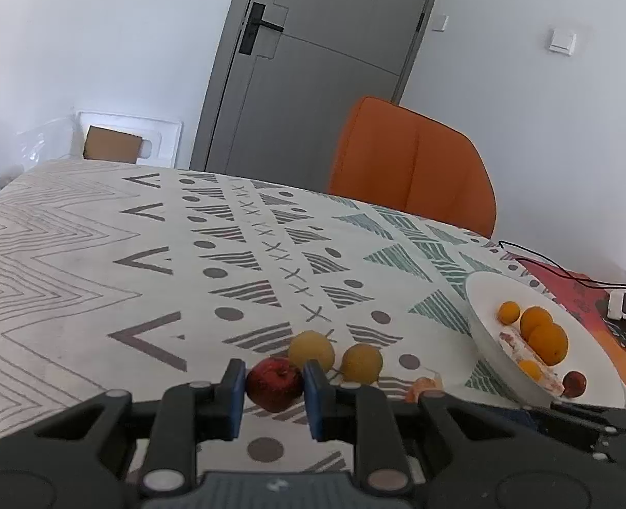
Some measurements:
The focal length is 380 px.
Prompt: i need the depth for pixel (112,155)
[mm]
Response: ~1402 millimetres

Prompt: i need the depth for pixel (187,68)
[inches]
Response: ~54.7 inches

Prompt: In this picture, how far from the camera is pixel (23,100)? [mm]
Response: ~1175 millimetres

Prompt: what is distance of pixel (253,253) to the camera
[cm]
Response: ~32.1 centimetres

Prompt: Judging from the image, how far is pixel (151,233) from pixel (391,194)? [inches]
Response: ~24.8 inches

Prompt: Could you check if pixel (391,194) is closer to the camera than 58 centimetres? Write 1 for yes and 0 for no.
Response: 0

